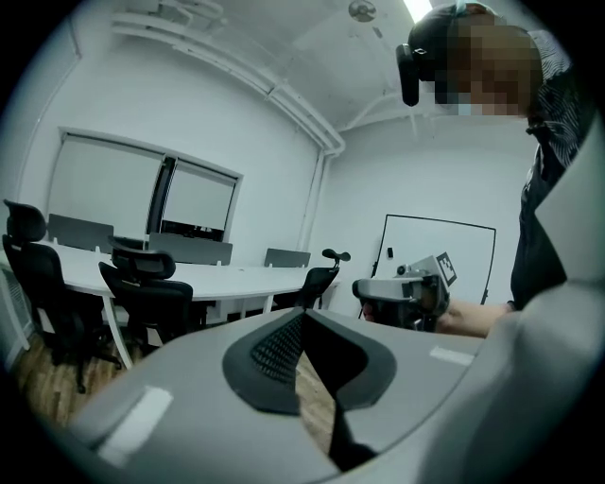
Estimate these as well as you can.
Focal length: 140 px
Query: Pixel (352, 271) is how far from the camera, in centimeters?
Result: Approx. 190.5 centimeters.
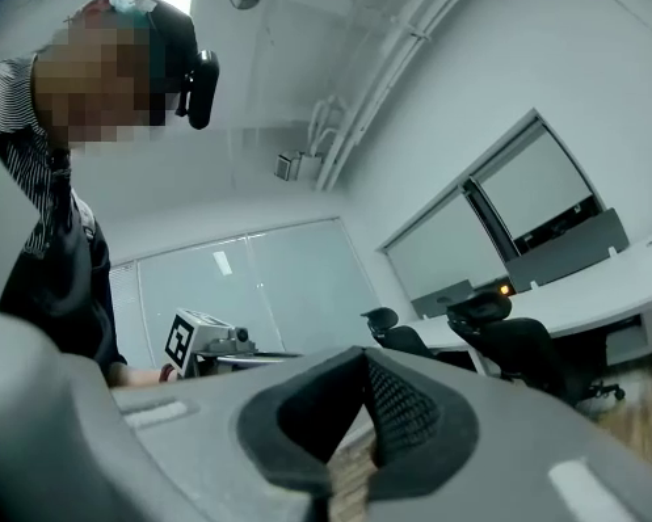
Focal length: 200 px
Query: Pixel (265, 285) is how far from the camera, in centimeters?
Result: Approx. 202.2 centimeters.
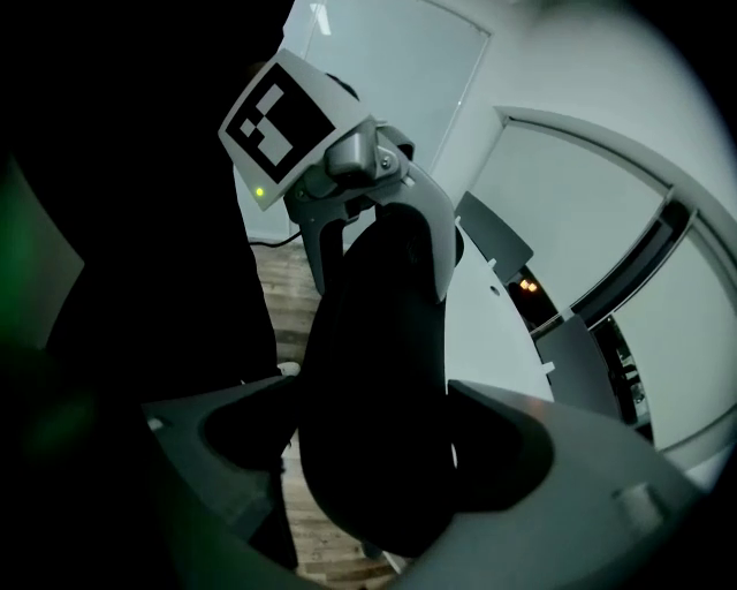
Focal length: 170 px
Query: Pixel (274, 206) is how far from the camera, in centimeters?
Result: Approx. 139.5 centimeters.
